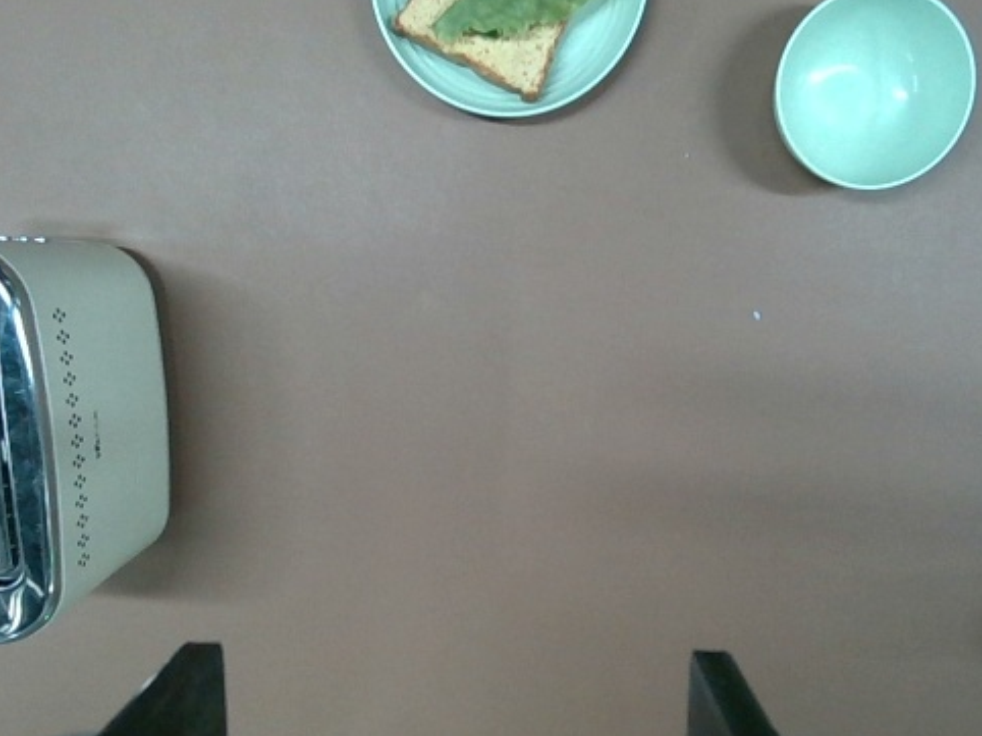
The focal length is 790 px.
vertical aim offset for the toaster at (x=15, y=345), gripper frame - up: 65 millimetres
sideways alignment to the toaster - left: 275 millimetres
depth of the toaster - 452 millimetres
